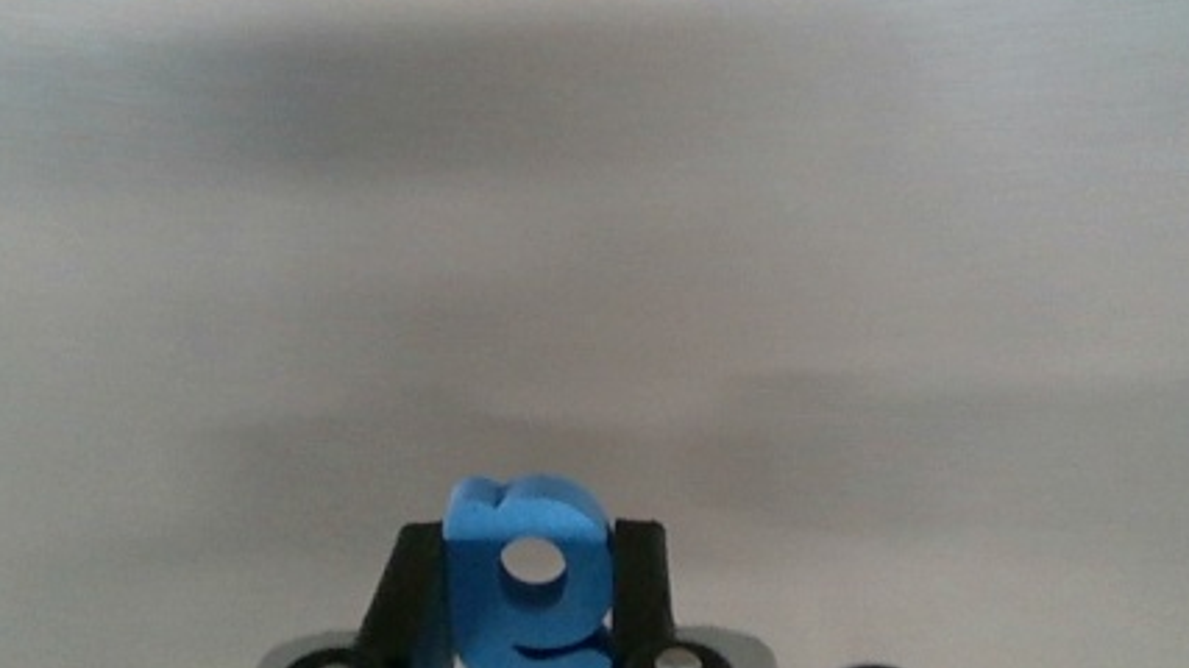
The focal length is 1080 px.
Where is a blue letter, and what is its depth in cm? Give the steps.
Pixel: (536, 627)
Opposite edges: (446, 590), (611, 590)
Size in the image = 611 - 446 = 165 px
Physical size ≈ 2.2 cm
Distance = focal length * physical size / size in the image = 1080 * 2.2 / 165 = 14.4 cm
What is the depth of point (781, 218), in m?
0.204
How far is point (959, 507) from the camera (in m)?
0.209
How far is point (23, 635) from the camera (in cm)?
23.5
